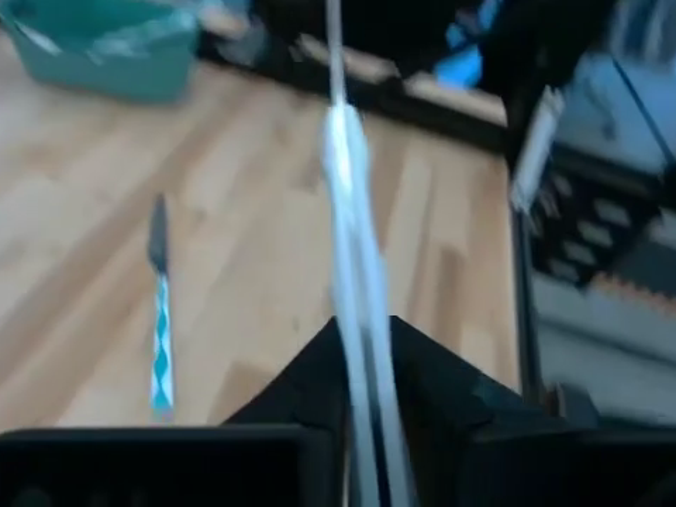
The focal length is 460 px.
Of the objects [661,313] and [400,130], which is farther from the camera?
[661,313]

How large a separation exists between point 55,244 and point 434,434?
0.408m

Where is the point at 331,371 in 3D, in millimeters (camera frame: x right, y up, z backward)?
(-1, -19, -75)

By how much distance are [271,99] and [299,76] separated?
0.062 meters

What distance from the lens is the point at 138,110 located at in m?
0.542

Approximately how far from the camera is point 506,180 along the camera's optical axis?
621 mm

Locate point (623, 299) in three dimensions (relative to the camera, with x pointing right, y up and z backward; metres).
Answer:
(1.119, -0.180, -1.814)

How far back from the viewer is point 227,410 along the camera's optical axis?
0.319 meters

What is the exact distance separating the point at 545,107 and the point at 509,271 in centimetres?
24.0

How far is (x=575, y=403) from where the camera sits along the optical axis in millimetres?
321

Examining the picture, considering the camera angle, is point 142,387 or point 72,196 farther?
point 72,196

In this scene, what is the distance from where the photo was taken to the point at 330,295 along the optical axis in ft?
1.356

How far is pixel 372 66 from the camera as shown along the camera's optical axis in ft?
2.403

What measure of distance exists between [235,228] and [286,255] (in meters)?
0.058

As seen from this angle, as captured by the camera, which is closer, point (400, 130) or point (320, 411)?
point (320, 411)

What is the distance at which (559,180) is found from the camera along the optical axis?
661mm

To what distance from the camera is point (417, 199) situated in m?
0.544

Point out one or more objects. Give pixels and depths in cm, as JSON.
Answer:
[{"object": "knife", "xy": [161, 324], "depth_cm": 35.3}]
